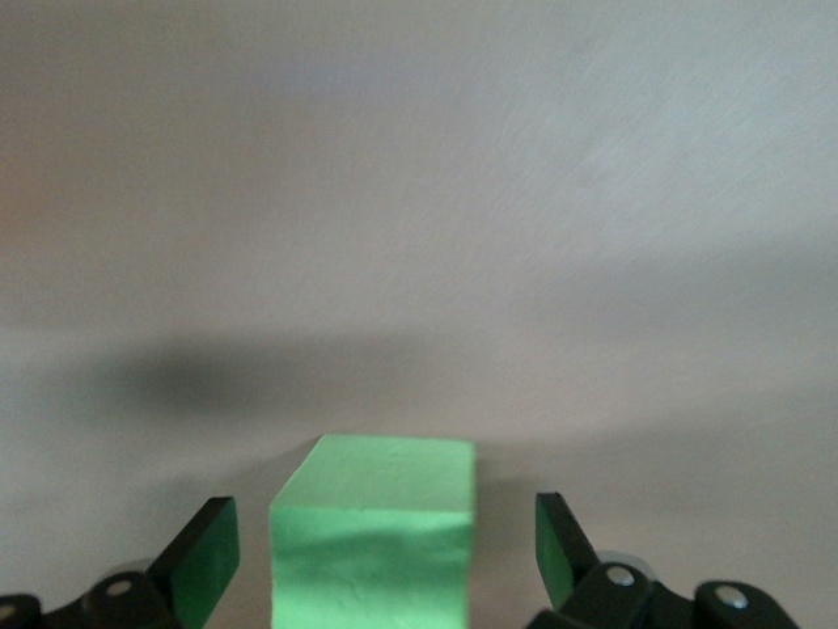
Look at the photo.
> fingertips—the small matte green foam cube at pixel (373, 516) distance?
0.7 inches
